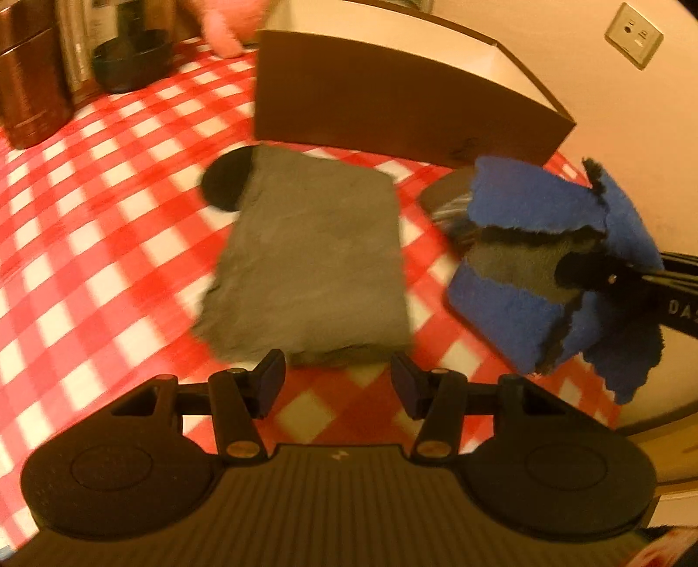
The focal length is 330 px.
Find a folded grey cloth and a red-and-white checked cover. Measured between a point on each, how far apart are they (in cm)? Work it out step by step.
Folded grey cloth: at (314, 266), depth ~ 23.1 cm
Red-and-white checked cover: at (96, 210), depth ~ 22.1 cm
Offset in the image plane ~ 19.9 cm
Depth offset = 23.1 - 22.1 = 1.0 cm
Distance = sqrt(offset in the image plane**2 + depth offset**2) = sqrt(19.9**2 + 1.0**2) = 19.9 cm
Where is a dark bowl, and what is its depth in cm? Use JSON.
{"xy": [131, 61], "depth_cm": 27.1}
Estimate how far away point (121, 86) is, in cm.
29.4
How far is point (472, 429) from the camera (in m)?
0.200
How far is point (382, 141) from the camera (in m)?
0.304
